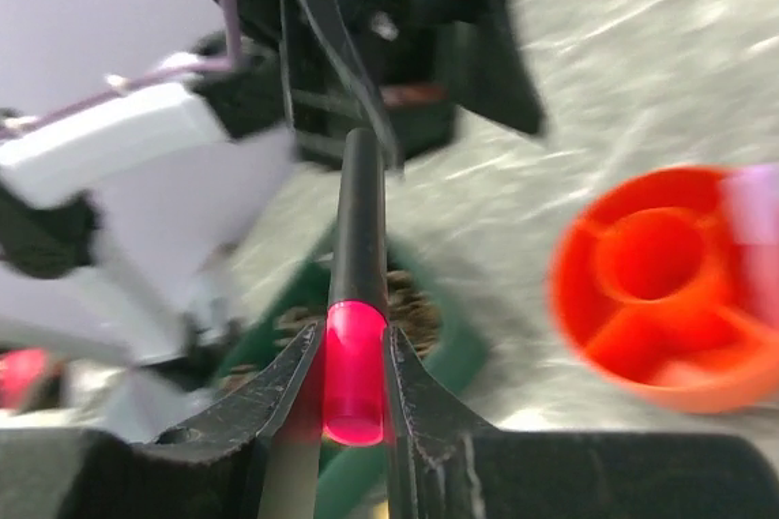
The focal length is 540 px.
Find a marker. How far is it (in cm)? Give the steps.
Position in the image: (357, 315)
Edges: (329, 287), (386, 289)
Span in the image = sqrt((386 - 329)^2 + (289 - 287)^2) = 57 px
Actual span: about 1.6 cm
Depth = focal length * actual span / span in the image = 540 * 1.6 / 57 = 15.2 cm
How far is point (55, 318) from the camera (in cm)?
91.6
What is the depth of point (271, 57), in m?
0.368
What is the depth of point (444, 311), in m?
0.454
